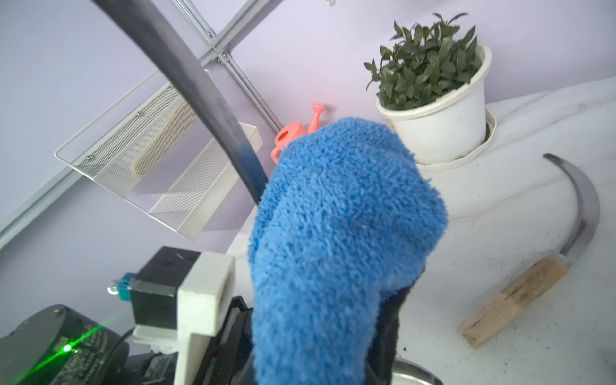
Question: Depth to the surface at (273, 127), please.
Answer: approx. 83.6 centimeters

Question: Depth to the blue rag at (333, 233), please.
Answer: approx. 5.6 centimeters

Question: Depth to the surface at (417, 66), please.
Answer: approx. 32.6 centimeters

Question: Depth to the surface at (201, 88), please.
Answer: approx. 7.4 centimeters

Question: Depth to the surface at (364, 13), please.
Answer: approx. 43.9 centimeters

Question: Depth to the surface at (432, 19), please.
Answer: approx. 39.7 centimeters

